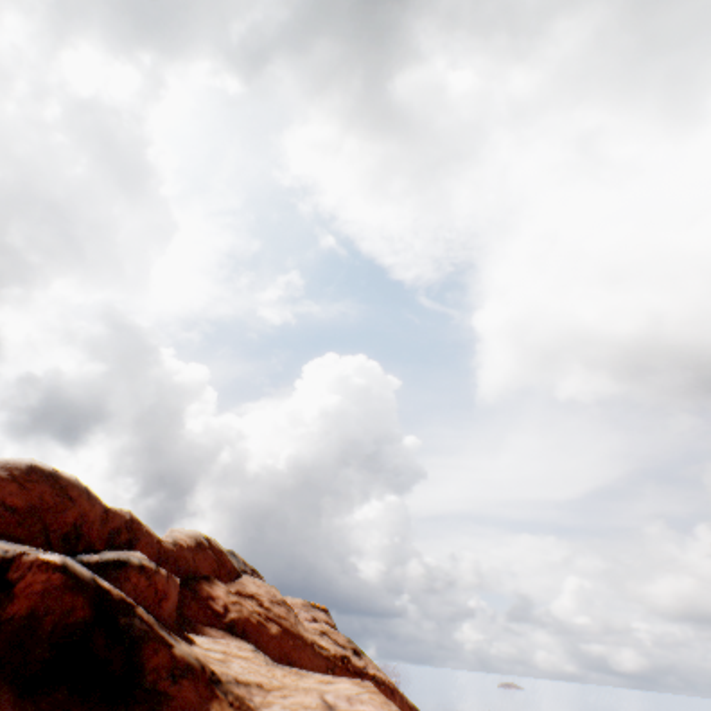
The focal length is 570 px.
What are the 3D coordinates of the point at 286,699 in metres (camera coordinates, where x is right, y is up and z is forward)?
(-2.82, -13.13, 21.88)

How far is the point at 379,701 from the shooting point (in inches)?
935

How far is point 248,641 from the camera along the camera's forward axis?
30432mm

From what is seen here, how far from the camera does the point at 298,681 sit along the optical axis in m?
24.5

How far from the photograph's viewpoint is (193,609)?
2923cm

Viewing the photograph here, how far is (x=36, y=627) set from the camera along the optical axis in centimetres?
1740

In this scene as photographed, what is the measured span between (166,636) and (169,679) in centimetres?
159

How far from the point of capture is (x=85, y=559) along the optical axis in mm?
21612

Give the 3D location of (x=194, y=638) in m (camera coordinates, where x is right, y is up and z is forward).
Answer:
(-7.33, -12.64, 25.00)

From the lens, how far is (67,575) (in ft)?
60.2

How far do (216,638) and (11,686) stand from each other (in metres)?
13.5

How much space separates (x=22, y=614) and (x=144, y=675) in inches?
178

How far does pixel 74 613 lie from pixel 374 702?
40.1ft

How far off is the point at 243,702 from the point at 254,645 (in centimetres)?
1058

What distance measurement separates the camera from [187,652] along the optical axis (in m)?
20.7

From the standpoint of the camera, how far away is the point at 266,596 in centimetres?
3532

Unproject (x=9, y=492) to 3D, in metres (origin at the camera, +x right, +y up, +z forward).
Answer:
(-14.75, -5.88, 22.72)
